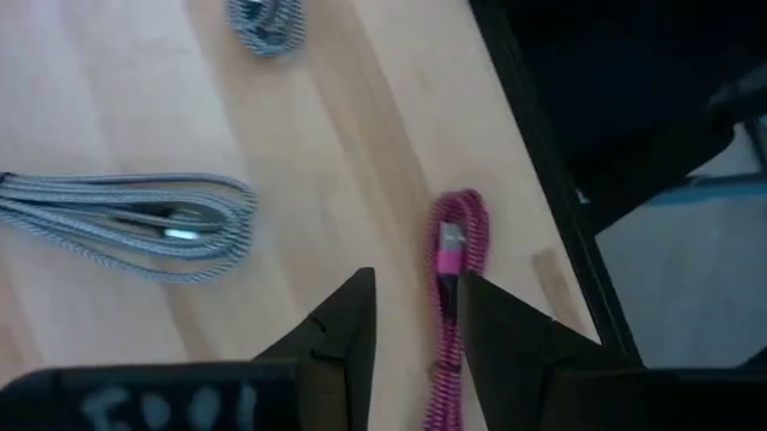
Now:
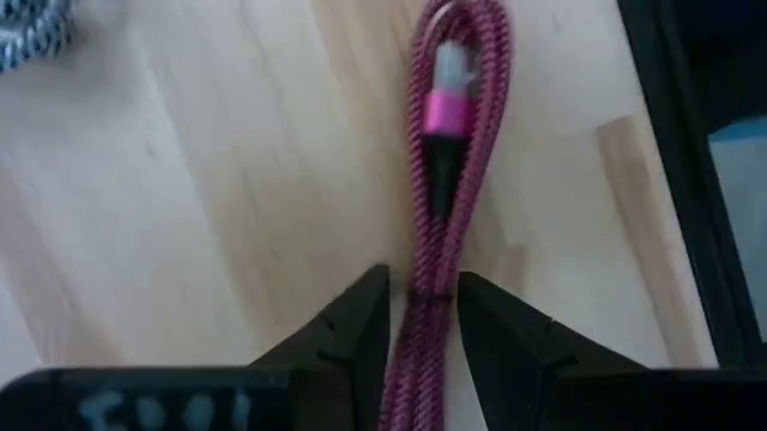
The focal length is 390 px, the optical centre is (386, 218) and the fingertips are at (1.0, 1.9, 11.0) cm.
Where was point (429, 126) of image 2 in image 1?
[439, 270]
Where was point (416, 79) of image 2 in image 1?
[428, 244]
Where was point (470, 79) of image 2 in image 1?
[462, 240]
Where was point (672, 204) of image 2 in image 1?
[585, 302]
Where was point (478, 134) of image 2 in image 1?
[470, 270]
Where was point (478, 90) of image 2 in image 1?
[468, 246]
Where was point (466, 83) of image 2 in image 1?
[460, 243]
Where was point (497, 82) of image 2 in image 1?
[481, 241]
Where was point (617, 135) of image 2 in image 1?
[546, 260]
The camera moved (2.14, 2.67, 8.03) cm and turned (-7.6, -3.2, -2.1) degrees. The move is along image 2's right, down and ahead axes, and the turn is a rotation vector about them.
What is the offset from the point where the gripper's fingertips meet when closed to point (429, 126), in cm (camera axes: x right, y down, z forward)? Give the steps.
Same point in image 1: (439, 270)
Lens distortion: small
Without the rotation = (439, 270) rotated by (7.6, 3.2, 2.1) degrees = (460, 220)
Shift in y = 220 - 126 = 94 px
Pixels from centre = 220 - 218 = 2 px
Depth = (focal length * move down - pixels from centre * move ahead) / shift = (390 * 2.67 - 2 * 8.03) / 94 = (1041.3 - 16.06) / 94 = 1025.24 / 94 = 10.9 cm
Right of the camera = (x - centre x) * depth / focal length = (429 - 386) * 10.9 / 390 = 1.2 cm
Down from the camera = (y - centre y) * depth / focal length = (126 - 218) * 10.9 / 390 = -2.6 cm
From the fingertips = (right, down, depth) - fingertips = (1.2, -2.6, 10.9) - (1.0, 1.9, 11.0) = (0.2, -4.5, -0.1) cm
Would closing now pinch that exact spot? no
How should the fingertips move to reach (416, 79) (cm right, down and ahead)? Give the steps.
Same point in image 1: (428, 244)
Lens distortion: small
Without the rotation = (428, 244) rotated by (7.6, 3.2, 2.1) degrees = (450, 194)
Shift in y = 194 - 79 = 115 px
Pixels from centre = 194 - 218 = -24 px
Depth = (focal length * move down - pixels from centre * move ahead) / shift = (390 * 2.67 - (-24) * 8.03) / 115 = (1041.3 - (-192.72)) / 115 = 1234.02 / 115 = 10.7 cm
Right of the camera = (x - centre x) * depth / focal length = (416 - 386) * 10.7 / 390 = 0.8 cm
Down from the camera = (y - centre y) * depth / focal length = (79 - 218) * 10.7 / 390 = -3.8 cm
From the fingertips = (right, down, depth) - fingertips = (0.8, -3.8, 10.7) - (1.0, 1.9, 11.0) = (-0.2, -5.7, -0.3) cm
Would closing now pinch that exact spot? no
